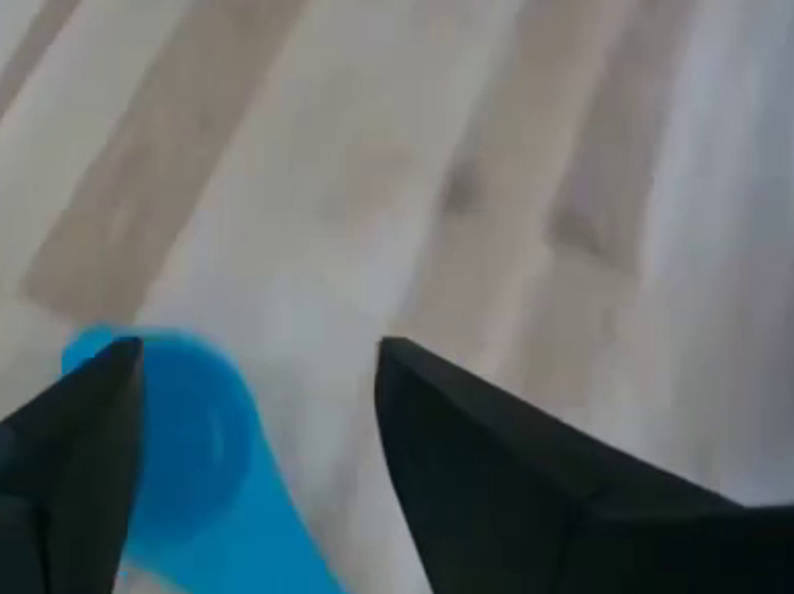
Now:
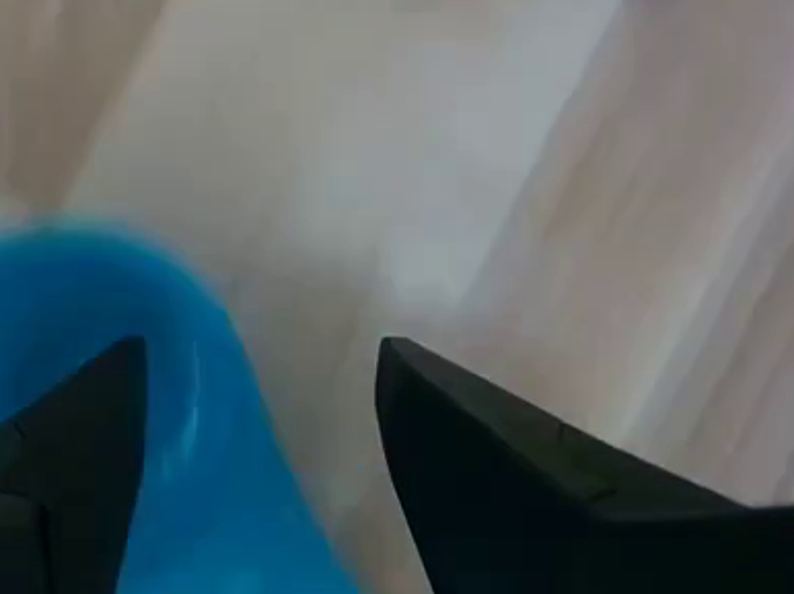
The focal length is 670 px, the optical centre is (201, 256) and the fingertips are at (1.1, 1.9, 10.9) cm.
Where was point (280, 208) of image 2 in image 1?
[254, 333]
